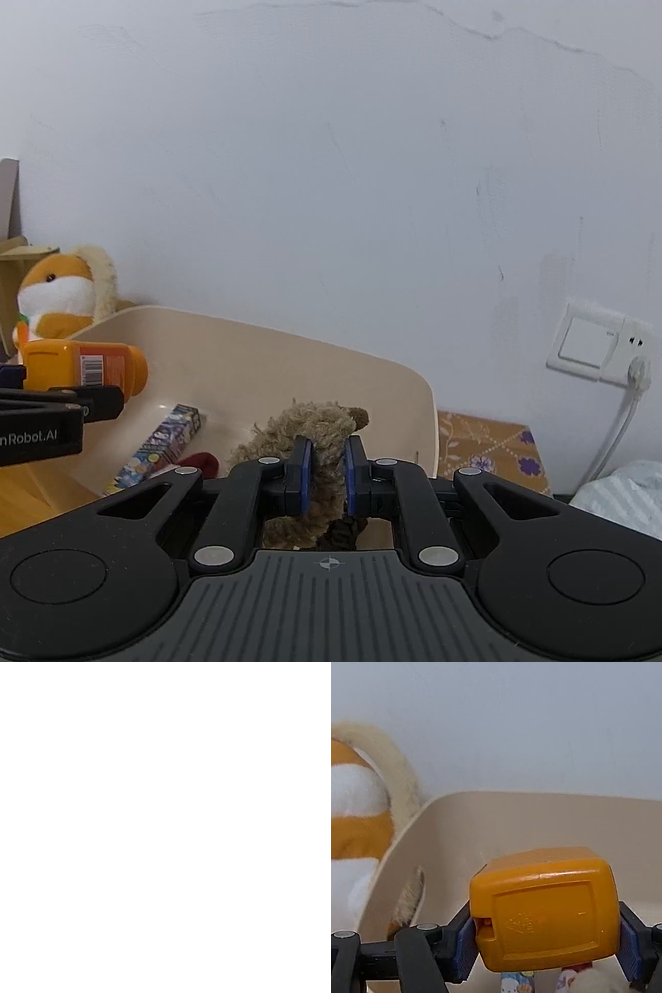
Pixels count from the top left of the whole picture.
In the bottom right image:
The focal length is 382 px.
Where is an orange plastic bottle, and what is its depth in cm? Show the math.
Position in the image: (543, 908)
Endpoints: (475, 921), (618, 897)
Apparent size = √((618 − 475)² + (921 − 897)²) = 145 px
Actual size ≈ 4.8 cm
Depth = focal length × actual size ÷ apparent size = 382 × 4.8 ÷ 145 = 12.6 cm
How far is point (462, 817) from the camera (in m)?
0.300
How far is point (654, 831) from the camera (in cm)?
32.0
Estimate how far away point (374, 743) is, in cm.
26.6
